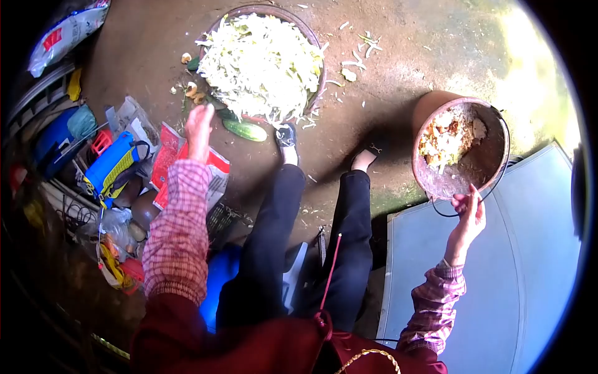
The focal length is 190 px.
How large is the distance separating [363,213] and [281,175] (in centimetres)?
32.9

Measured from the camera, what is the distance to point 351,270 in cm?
42.1

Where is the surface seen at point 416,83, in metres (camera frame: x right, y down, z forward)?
(0.404, -0.352, 0.453)

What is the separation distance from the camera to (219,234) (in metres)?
1.28

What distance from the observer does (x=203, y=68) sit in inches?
13.94

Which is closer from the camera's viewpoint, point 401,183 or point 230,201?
point 401,183

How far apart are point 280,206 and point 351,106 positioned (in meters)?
0.42

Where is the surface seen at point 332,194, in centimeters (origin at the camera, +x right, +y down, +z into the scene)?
(20.2, 1.3, 95.3)

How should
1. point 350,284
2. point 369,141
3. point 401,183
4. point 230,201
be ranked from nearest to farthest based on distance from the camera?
point 350,284 < point 369,141 < point 401,183 < point 230,201

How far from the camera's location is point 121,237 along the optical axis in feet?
3.38

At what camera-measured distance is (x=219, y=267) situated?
1.29 meters

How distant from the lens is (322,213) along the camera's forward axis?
107.0 cm

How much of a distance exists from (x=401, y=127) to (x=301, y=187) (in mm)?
441

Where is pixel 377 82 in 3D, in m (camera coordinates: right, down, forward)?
(0.280, -0.359, 0.511)

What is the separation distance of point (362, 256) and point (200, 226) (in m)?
0.38

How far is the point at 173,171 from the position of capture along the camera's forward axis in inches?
12.49

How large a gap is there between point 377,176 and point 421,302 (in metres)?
0.59

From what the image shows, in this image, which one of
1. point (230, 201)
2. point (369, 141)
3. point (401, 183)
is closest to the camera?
point (369, 141)

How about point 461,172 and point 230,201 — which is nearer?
point 461,172

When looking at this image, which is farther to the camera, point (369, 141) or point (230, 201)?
point (230, 201)

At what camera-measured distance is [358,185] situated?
23.99 inches

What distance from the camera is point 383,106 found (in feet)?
1.84

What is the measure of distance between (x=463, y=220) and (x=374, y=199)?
0.61 meters
